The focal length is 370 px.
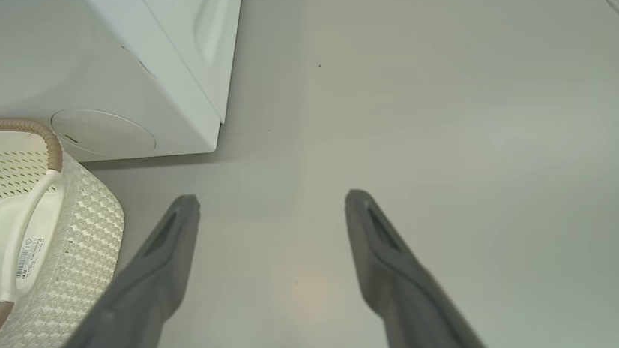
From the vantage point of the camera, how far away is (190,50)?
0.367 m

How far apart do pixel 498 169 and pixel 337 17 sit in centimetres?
29.0

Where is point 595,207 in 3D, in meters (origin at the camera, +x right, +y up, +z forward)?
(0.268, -0.031, 0.365)

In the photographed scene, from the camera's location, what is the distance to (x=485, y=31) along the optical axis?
0.466m

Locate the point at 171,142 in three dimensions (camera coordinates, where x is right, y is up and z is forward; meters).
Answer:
(-0.157, 0.035, 0.406)

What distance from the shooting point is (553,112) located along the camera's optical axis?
410mm

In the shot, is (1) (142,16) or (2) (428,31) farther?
(2) (428,31)

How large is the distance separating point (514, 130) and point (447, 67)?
0.107 metres

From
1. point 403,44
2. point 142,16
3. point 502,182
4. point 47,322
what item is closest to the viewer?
point 142,16

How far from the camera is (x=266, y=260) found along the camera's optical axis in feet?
1.285

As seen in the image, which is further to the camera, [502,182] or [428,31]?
[428,31]

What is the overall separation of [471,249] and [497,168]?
0.091 m

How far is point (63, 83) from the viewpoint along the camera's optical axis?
30.1cm

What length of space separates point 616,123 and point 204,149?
438mm

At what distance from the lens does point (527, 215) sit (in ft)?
1.219

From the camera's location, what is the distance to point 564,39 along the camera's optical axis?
1.455 ft

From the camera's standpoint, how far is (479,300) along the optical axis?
13.66 inches

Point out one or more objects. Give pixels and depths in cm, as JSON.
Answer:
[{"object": "washing machine", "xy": [116, 37], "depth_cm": 25.5}]
